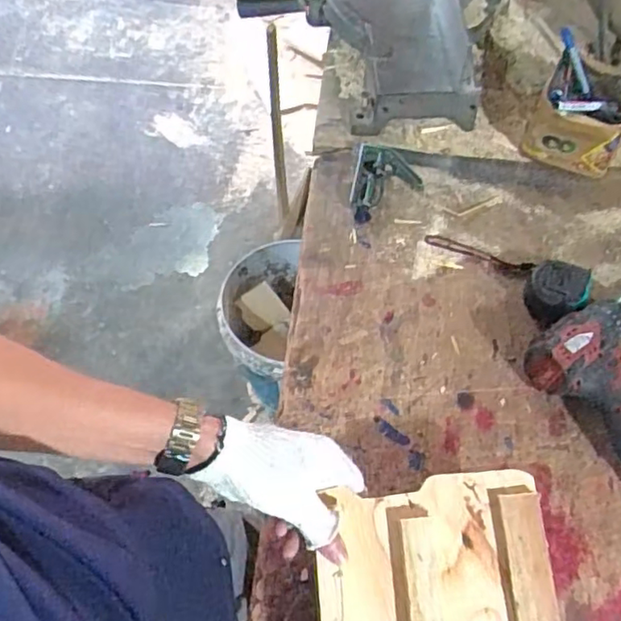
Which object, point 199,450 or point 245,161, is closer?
point 199,450

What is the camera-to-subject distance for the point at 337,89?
82.7 cm

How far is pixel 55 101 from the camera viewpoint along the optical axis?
5.972ft

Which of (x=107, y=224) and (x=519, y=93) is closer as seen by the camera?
(x=519, y=93)

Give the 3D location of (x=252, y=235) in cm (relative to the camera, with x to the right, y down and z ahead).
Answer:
(-14.6, -18.8, 155.8)

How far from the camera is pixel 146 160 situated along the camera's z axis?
1.729 m

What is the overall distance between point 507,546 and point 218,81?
64.05 inches

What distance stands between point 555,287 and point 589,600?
292mm

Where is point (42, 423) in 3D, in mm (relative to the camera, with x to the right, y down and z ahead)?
(-175, 74, 401)

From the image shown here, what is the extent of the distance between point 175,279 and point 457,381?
1.052 metres

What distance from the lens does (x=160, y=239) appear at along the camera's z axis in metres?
1.597

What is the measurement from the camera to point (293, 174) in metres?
1.661

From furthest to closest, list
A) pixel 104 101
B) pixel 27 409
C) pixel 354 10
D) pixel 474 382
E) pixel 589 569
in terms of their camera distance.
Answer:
1. pixel 104 101
2. pixel 354 10
3. pixel 474 382
4. pixel 589 569
5. pixel 27 409

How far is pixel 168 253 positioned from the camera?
157.3 cm

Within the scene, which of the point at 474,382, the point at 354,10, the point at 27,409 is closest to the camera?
the point at 27,409

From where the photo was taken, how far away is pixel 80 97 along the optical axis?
182.6cm

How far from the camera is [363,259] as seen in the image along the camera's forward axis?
2.275ft

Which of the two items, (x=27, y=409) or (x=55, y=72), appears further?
(x=55, y=72)

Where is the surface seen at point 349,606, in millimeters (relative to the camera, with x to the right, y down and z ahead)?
(30, 226, 459)

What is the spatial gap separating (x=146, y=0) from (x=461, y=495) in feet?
6.377

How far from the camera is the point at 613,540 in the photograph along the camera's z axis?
0.533 m

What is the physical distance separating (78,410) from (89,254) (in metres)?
1.257

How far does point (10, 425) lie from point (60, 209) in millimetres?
1383
